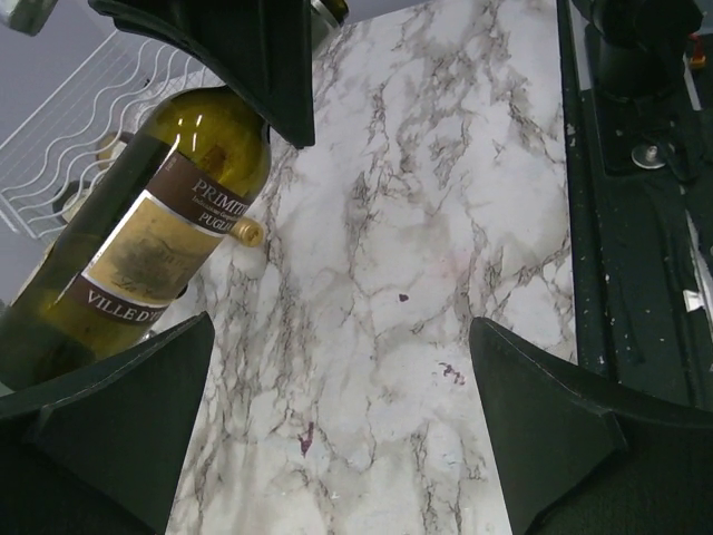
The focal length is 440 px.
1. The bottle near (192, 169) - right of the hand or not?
No.
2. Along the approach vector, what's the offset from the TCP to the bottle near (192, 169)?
~4.3 in.
